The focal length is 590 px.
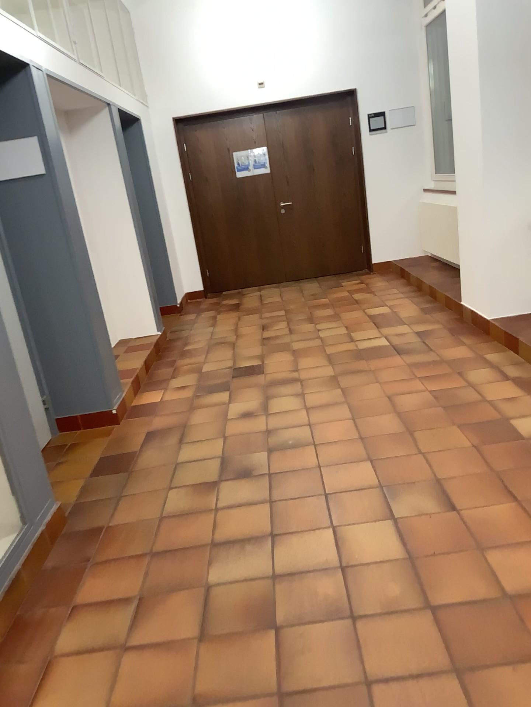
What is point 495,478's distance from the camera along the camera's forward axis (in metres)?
2.52

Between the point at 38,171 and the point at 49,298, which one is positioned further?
the point at 49,298

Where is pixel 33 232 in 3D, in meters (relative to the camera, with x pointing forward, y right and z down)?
(3.48, -1.37, -0.68)

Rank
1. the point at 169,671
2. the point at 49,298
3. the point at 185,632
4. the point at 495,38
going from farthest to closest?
the point at 495,38 → the point at 49,298 → the point at 185,632 → the point at 169,671

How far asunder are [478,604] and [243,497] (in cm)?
115

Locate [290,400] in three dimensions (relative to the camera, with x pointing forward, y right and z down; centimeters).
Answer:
(371, 17, 35)

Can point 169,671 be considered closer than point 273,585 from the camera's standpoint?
Yes

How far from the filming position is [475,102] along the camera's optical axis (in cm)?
407

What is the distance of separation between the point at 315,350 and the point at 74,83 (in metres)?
2.54

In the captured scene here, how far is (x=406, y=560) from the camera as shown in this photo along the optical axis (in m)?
2.10

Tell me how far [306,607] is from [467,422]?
1.51m

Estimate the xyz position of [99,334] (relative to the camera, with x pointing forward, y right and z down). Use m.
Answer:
(3.78, -1.06, -0.07)

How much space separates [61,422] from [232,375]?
1.23 metres

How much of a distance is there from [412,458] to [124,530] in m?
1.36

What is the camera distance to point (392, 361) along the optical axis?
162 inches

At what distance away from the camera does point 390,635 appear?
5.85 feet

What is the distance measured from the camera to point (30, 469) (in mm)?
2451

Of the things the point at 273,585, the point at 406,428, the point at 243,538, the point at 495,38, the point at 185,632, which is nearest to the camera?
the point at 185,632

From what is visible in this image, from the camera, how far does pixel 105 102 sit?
183 inches

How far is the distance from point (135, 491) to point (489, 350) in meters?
2.55

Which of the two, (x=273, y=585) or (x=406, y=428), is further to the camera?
(x=406, y=428)

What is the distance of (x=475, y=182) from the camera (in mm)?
4199

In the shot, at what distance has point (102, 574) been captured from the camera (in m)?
2.29
